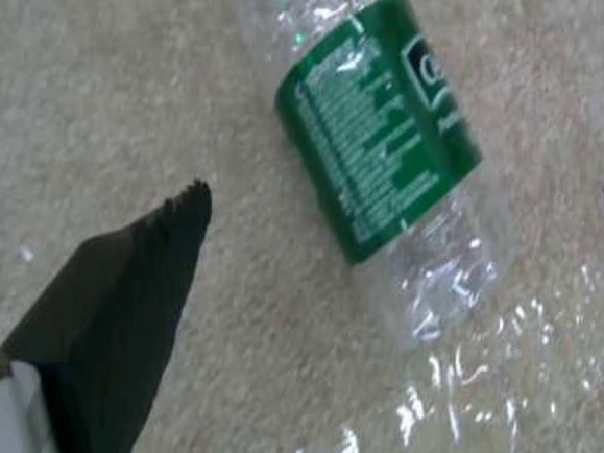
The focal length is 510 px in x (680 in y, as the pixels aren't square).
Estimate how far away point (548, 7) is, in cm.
27.0
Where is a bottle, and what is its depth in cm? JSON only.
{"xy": [362, 129], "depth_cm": 17.3}
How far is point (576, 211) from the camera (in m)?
0.254
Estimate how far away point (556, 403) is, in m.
0.232
